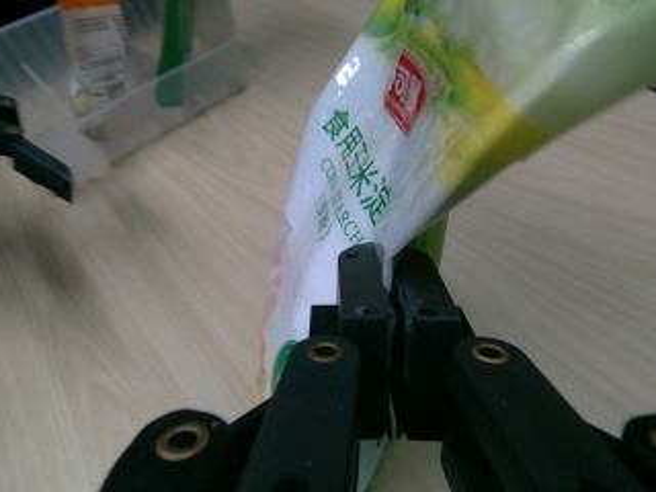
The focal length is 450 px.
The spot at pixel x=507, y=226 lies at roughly 26.8 centimeters from the camera.
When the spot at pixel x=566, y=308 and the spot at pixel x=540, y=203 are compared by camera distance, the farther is the spot at pixel x=540, y=203.
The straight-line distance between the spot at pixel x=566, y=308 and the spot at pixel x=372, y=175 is 16.6 centimeters.
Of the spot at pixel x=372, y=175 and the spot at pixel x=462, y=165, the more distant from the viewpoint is the spot at pixel x=372, y=175.
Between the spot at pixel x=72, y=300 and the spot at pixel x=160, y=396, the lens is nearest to the spot at pixel x=160, y=396.
